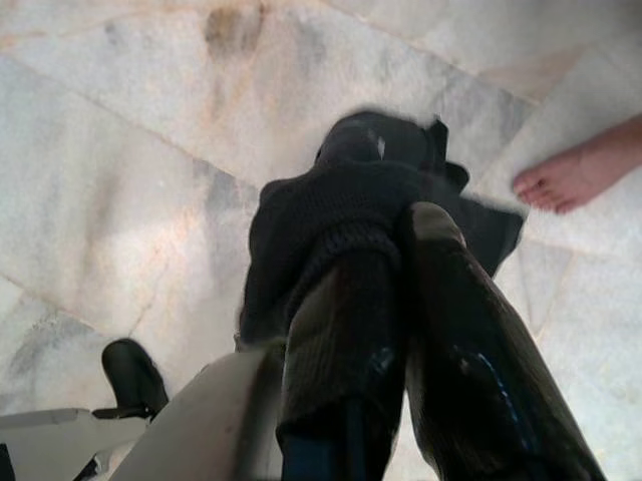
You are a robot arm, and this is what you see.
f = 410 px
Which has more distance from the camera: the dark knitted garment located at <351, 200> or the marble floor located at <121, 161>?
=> the marble floor
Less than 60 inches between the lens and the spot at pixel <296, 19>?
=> yes
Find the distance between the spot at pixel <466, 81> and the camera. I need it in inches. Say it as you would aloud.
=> twenty-six inches
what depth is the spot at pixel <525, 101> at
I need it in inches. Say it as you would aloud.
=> twenty-six inches
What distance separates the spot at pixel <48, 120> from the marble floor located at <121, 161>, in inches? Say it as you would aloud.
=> six inches
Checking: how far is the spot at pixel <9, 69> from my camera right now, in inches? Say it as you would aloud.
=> twenty-seven inches
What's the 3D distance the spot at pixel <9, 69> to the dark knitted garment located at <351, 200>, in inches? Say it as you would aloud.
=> thirty-four inches
